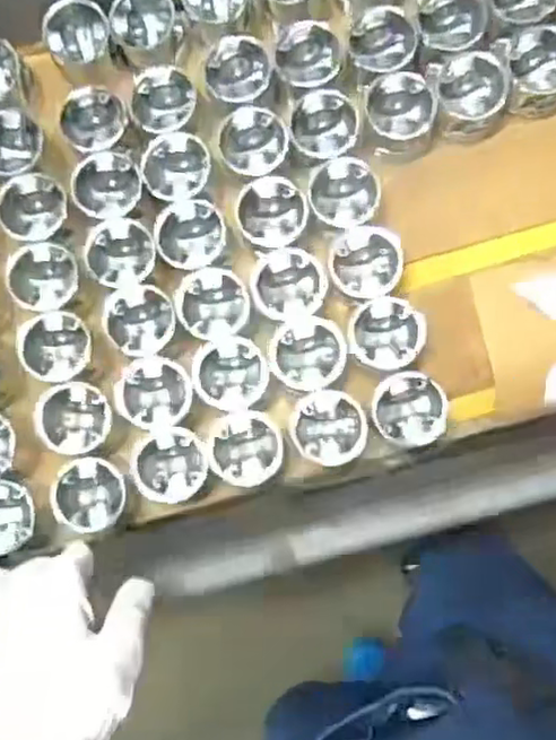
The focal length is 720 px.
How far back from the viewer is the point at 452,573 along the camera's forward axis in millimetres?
789

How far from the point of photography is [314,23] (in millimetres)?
982

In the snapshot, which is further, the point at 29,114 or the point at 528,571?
the point at 29,114

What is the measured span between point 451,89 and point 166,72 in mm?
383

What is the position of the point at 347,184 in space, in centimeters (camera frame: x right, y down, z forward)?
(9.7, -25.4, 98.8)

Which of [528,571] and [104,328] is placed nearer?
[528,571]

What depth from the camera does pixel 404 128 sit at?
0.98 meters

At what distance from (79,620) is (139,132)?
28.58 inches

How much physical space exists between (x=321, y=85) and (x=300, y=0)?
0.12 metres

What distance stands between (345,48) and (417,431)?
1.725 ft

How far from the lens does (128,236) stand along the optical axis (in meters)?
0.98

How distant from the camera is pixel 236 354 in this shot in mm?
965

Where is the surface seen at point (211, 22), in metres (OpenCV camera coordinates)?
(-0.091, -0.488, 1.022)

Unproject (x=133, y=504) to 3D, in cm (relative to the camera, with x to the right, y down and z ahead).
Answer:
(-19.3, 18.1, 98.7)

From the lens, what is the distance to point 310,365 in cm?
95.1

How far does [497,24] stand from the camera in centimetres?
98.9

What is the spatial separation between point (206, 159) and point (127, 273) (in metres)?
0.19

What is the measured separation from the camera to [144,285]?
3.152 feet

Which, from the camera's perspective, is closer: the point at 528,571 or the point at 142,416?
the point at 528,571

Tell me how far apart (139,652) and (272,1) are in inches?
34.75

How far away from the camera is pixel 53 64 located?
103.1 centimetres
